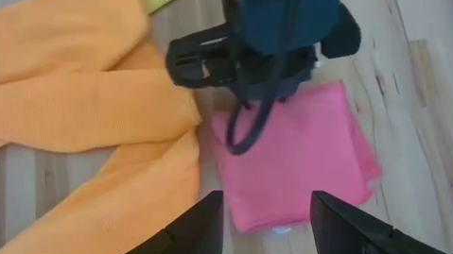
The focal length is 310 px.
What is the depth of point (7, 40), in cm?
39.0
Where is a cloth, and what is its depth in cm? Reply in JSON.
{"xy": [309, 156], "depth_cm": 36.1}
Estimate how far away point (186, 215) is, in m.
0.083
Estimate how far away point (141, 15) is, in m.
0.383
